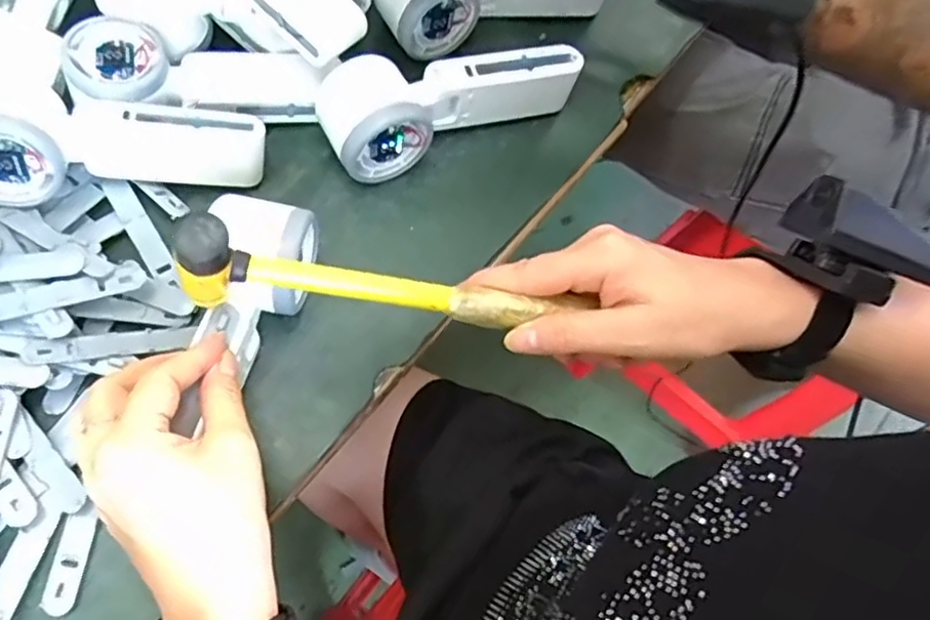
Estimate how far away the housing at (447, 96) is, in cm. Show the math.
Opposite edges: (329, 144), (572, 46)
Real size ≈ 16.5 cm
Size in the image = √((572 - 329)² + (144 - 46)²) = 262 px
Focal length ≈ 660 px
Depth = focal length · real size / size in the image = 660 · 16.5 / 262 = 41.6 cm
